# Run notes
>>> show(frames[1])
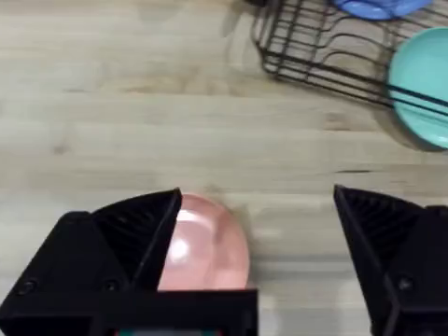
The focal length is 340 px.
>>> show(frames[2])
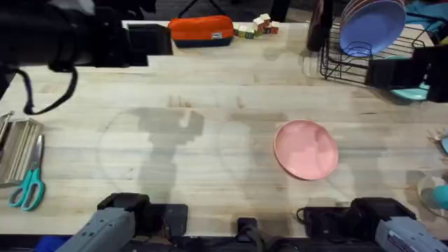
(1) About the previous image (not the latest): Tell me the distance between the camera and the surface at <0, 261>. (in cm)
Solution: About 46.3cm
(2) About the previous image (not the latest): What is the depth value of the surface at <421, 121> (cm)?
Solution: About 43.9cm
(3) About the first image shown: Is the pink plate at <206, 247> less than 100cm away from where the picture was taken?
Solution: Yep
